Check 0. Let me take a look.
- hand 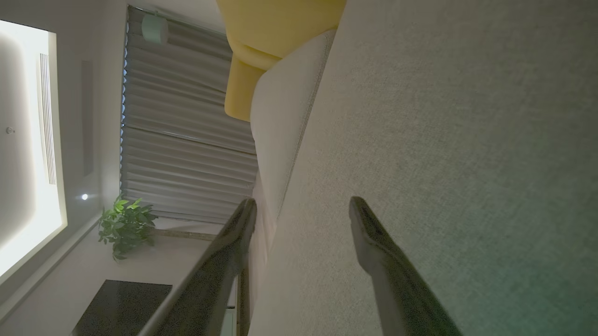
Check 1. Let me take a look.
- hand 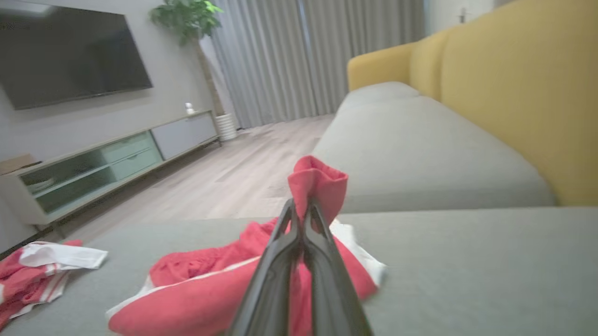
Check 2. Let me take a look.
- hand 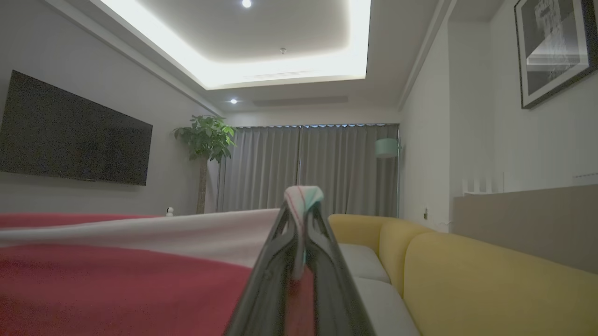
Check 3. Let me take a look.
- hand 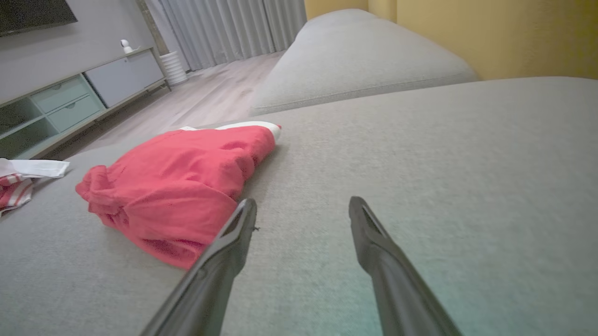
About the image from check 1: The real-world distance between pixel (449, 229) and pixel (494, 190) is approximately 224 mm.
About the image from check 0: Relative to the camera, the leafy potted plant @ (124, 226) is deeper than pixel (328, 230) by 2709 mm.
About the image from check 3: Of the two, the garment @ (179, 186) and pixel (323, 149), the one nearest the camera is the garment @ (179, 186).
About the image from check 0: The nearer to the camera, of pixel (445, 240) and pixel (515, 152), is pixel (515, 152).
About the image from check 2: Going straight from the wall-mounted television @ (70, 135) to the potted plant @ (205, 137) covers 1473 mm.
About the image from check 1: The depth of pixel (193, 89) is 3059 mm.
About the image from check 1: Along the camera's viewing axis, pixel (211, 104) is 3367 mm out.
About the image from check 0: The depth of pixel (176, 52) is 3083 mm.
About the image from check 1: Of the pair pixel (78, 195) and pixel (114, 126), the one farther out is pixel (114, 126).
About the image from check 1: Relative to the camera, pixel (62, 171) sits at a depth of 1648 mm.
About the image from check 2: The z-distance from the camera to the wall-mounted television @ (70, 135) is 1854 mm.
